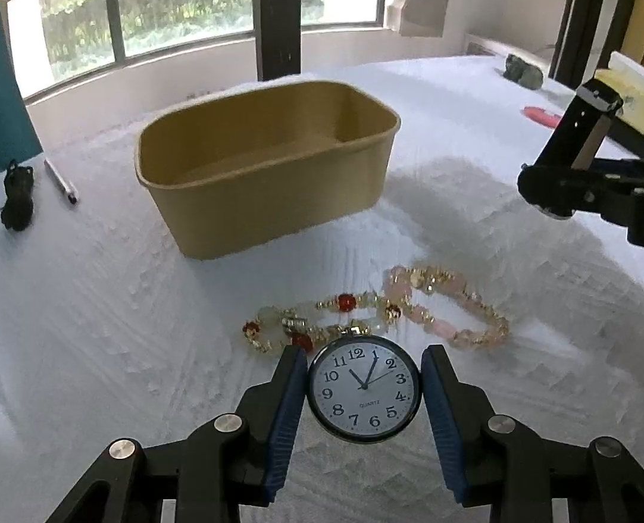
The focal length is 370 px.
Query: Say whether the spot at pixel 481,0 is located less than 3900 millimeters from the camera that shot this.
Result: yes
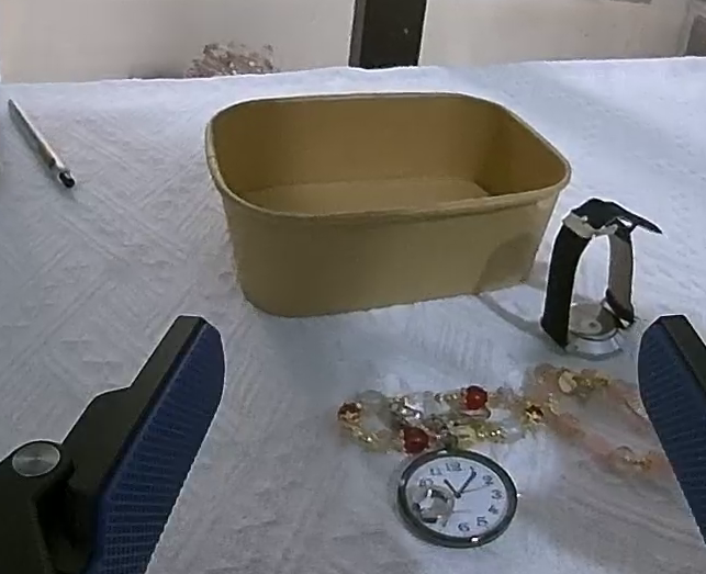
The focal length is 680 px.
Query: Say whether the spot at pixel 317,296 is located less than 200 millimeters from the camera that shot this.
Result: no
